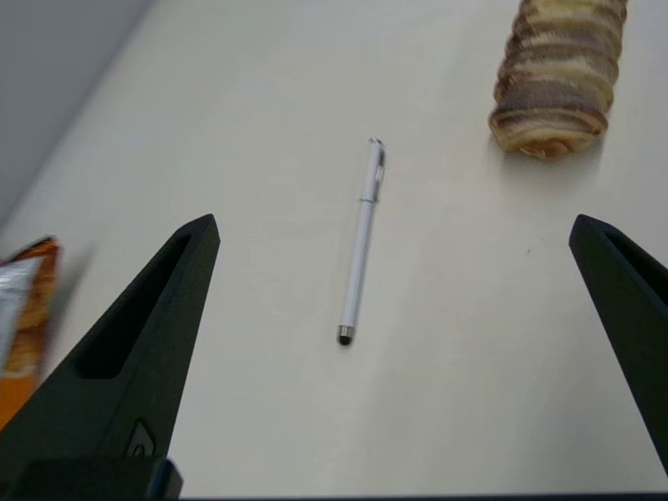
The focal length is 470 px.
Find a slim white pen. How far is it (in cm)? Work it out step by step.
Position in the image: (376, 159)
Endpoints: (345, 345), (379, 140)
Span in pixels = √((379 − 345)² + (345 − 140)²) = 208 px
Actual span ≈ 14.0 cm
Depth = focal length × actual span ÷ span in pixels = 470 × 14.0 ÷ 208 = 31.6 cm
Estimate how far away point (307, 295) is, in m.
0.294
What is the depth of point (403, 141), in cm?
32.2
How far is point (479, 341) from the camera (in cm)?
26.5
